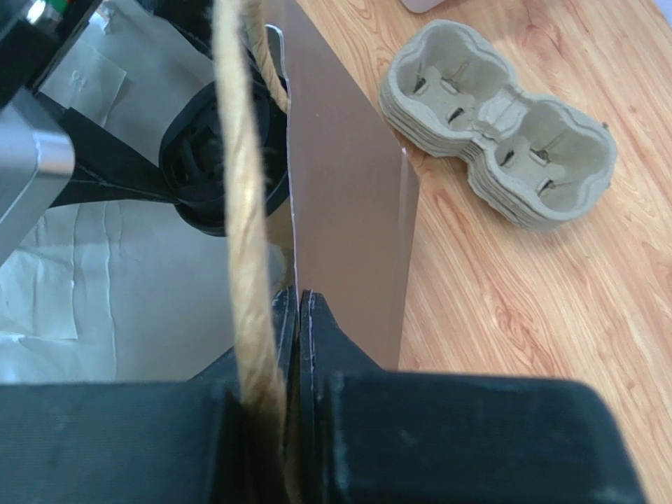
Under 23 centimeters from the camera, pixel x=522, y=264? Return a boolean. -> false
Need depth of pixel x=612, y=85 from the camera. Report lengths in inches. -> 20.5 inches
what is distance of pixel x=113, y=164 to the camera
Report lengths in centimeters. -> 18.8 centimeters
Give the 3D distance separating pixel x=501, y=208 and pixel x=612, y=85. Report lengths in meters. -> 0.234 meters
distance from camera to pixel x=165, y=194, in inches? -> 8.5 inches
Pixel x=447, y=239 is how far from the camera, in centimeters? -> 46.0 centimeters
